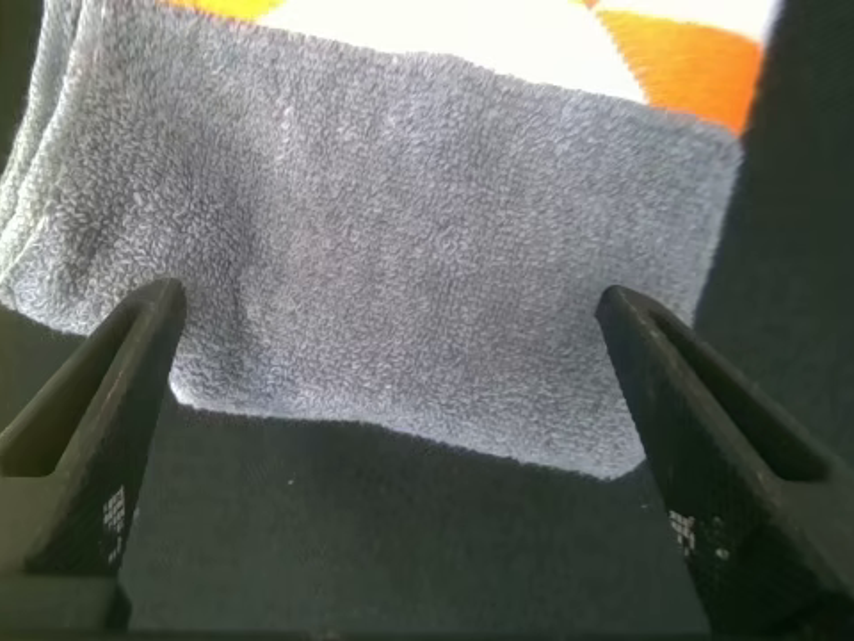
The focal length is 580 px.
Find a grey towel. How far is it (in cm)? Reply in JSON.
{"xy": [395, 207], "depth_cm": 13.6}
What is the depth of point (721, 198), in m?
0.13
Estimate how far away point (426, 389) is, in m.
0.14
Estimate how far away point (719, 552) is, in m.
0.09
